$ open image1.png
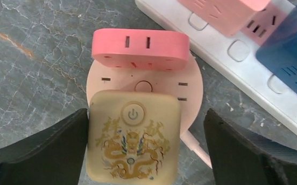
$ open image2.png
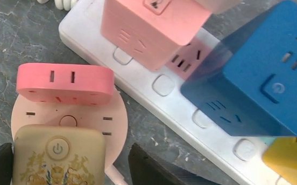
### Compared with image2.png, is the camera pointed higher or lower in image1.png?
lower

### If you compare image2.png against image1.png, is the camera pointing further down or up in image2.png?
up

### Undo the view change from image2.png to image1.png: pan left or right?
right

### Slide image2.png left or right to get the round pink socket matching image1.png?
right

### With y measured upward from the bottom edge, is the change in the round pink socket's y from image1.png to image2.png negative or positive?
negative

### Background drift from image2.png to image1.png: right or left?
right

